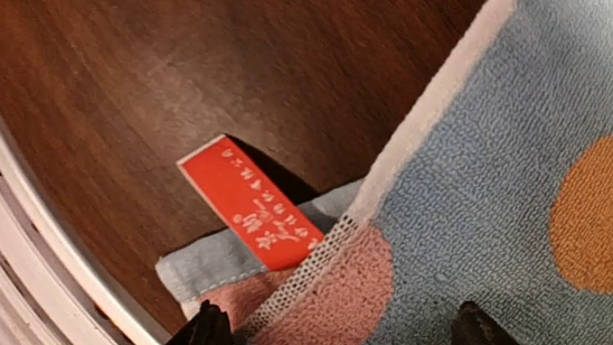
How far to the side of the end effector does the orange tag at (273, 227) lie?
1.6 centimetres left.

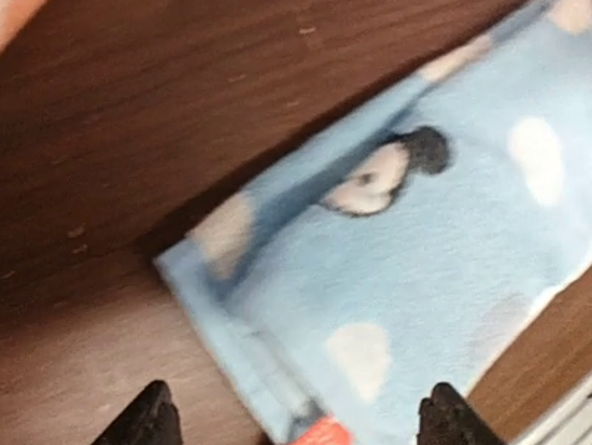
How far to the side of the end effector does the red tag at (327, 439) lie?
1.1 centimetres right.

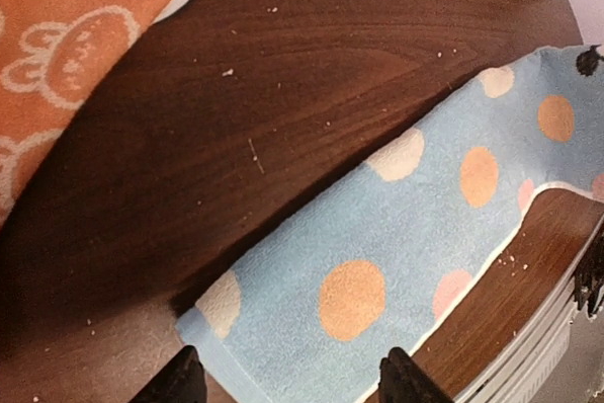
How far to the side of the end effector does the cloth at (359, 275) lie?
3.7 centimetres right.

